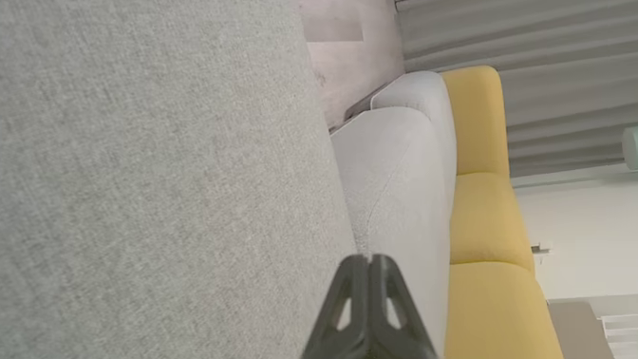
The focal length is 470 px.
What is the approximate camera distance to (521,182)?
344.0cm

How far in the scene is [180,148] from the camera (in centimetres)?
18.9

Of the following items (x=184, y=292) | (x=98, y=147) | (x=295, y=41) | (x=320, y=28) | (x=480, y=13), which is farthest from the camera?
(x=480, y=13)

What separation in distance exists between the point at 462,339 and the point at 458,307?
178mm

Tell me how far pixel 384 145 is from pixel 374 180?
253 millimetres

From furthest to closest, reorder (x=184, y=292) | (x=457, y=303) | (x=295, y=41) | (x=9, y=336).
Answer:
(x=457, y=303)
(x=295, y=41)
(x=184, y=292)
(x=9, y=336)

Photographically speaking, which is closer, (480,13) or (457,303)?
(457,303)

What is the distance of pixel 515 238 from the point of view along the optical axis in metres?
1.835

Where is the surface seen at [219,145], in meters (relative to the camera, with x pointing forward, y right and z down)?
(0.215, -0.044, -0.015)

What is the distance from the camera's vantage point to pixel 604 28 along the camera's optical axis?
10.472ft

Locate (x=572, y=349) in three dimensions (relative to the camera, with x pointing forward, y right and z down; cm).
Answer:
(155.1, 92.5, 61.4)

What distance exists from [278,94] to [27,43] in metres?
0.164

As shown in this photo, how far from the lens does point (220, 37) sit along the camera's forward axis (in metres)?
0.236

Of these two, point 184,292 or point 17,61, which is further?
point 184,292

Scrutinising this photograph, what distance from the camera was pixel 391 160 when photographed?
93.1cm

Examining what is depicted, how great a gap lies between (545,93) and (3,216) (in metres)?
3.793

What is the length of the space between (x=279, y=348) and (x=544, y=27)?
3670 millimetres

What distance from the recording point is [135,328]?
15.1 cm

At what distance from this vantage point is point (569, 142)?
346.1 cm

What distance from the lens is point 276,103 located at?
28.4 centimetres

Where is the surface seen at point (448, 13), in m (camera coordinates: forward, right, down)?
(3.447, 0.948, -1.207)

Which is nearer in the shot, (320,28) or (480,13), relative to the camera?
(320,28)

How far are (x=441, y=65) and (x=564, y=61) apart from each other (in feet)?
2.899
